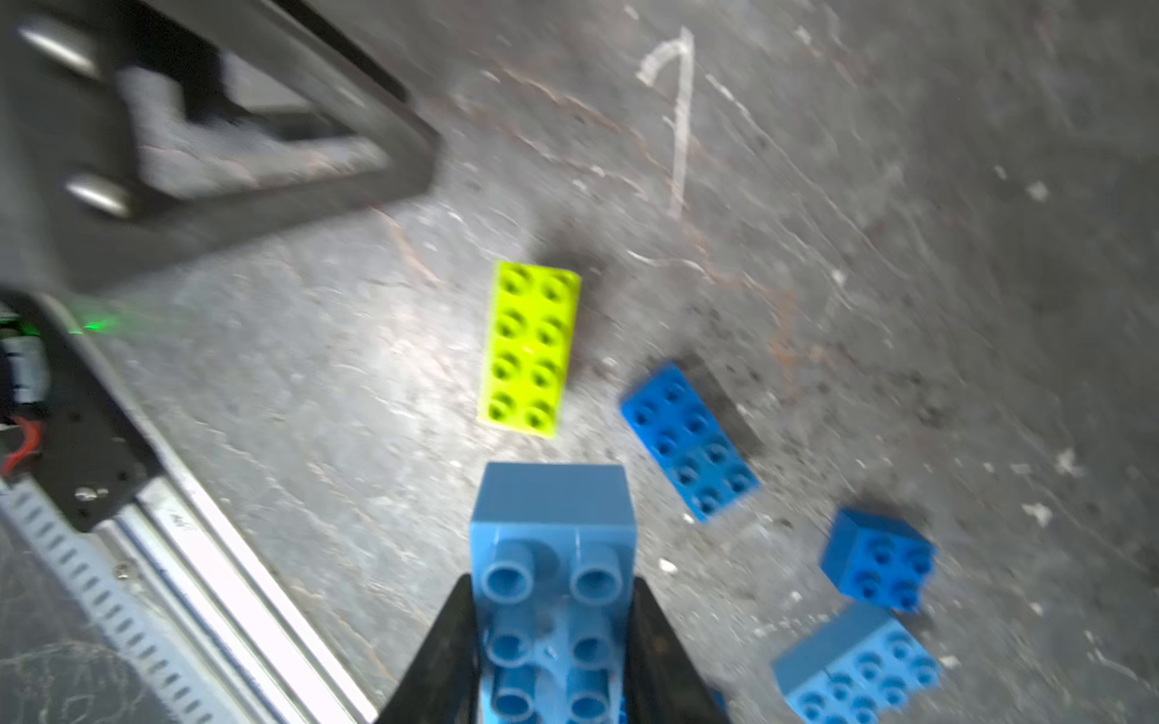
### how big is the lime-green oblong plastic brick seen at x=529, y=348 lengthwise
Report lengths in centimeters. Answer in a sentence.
Along its longest axis, the lime-green oblong plastic brick seen at x=529, y=348 measures 6.4 centimeters.

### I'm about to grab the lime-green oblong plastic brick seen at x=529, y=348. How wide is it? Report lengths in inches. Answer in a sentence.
To fit around the lime-green oblong plastic brick seen at x=529, y=348, the fingers should spread 1.3 inches.

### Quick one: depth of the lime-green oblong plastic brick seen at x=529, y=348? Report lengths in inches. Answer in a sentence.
The range from the camera to the lime-green oblong plastic brick seen at x=529, y=348 is 6.5 inches.

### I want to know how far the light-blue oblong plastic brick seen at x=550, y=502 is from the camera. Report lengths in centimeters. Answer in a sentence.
Seen from the camera, the light-blue oblong plastic brick seen at x=550, y=502 lies at a depth of 8.4 centimeters.

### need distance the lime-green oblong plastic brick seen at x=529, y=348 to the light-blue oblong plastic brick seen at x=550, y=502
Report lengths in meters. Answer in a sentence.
The estimated distance from the light-blue oblong plastic brick seen at x=550, y=502 to the lime-green oblong plastic brick seen at x=529, y=348 is 0.088 meters.

